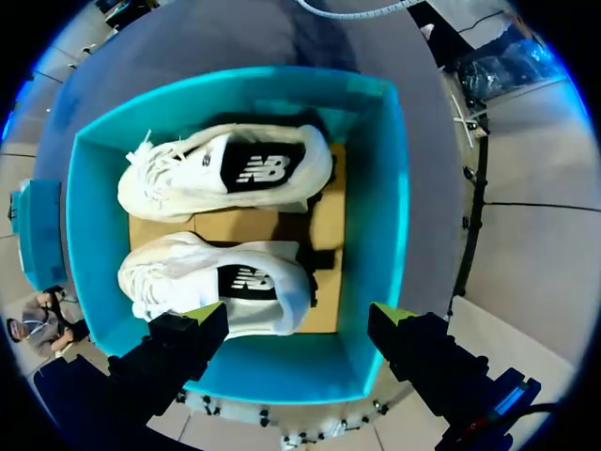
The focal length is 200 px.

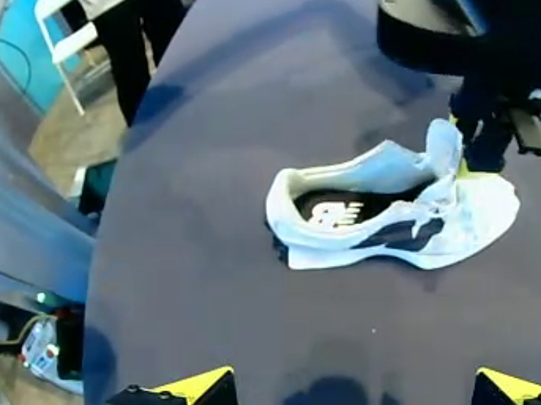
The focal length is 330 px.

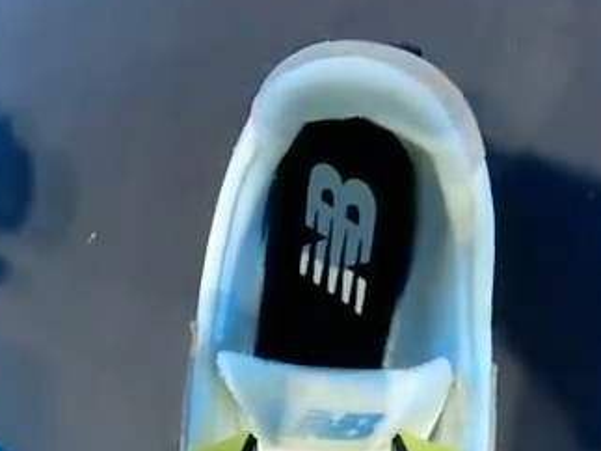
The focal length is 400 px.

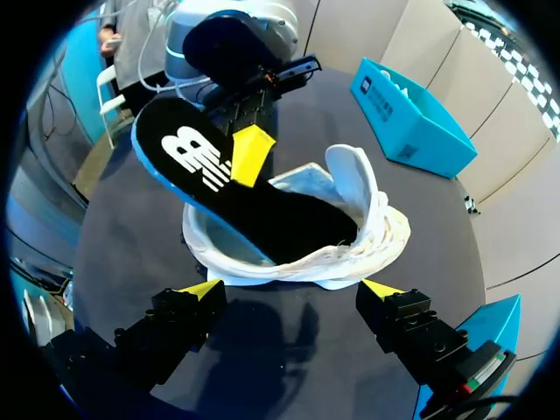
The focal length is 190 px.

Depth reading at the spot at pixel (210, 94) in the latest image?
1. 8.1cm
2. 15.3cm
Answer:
2
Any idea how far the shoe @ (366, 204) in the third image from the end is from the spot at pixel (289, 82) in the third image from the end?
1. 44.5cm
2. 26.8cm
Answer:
2
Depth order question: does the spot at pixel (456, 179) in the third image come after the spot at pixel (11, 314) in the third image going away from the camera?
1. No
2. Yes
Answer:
1
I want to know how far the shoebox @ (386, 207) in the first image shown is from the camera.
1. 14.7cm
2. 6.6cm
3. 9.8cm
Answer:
1
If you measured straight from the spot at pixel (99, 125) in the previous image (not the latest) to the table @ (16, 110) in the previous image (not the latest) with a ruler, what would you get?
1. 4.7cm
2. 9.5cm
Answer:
2
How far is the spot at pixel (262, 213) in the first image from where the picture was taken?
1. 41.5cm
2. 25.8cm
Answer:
2
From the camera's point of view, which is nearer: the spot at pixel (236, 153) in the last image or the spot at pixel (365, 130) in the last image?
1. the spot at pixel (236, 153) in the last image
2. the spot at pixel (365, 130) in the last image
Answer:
1
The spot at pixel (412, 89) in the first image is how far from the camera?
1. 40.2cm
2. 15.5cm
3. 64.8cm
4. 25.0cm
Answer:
4
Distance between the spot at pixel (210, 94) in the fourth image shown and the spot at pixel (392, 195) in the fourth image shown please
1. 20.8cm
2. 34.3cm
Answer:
2
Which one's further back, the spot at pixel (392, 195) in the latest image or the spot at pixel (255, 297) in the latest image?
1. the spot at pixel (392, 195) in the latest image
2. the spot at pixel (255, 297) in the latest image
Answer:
1
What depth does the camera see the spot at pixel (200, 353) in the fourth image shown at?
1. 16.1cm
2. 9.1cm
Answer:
1
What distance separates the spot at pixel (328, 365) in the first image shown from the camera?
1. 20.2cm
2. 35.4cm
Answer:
1
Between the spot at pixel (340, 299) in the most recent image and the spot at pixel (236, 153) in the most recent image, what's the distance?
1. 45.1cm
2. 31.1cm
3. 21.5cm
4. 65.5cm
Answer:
3
